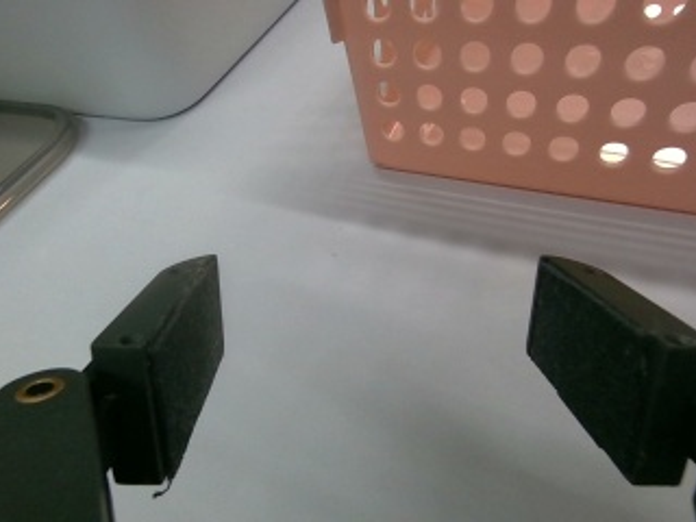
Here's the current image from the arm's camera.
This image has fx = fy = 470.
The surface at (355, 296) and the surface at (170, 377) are 9.4 cm apart.
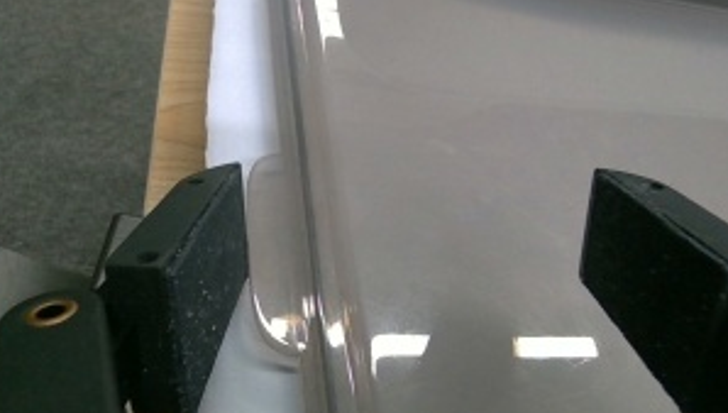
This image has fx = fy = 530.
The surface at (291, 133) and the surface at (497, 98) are 7.7 cm apart.
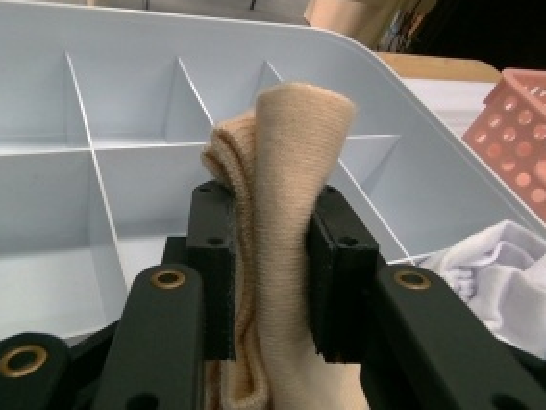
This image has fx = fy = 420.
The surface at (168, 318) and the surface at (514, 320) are 17.9 cm apart.
